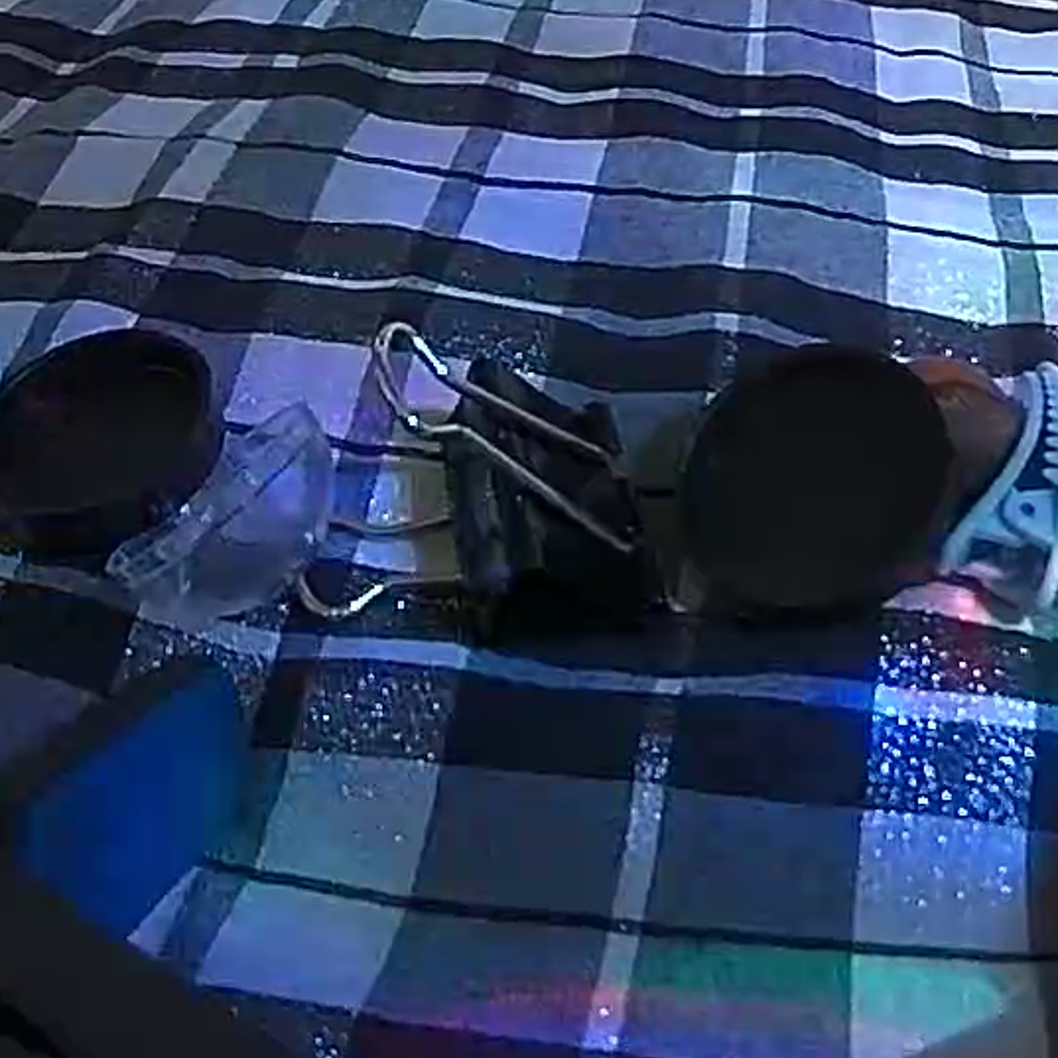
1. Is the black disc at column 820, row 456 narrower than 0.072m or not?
yes
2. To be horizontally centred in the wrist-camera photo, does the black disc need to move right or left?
left
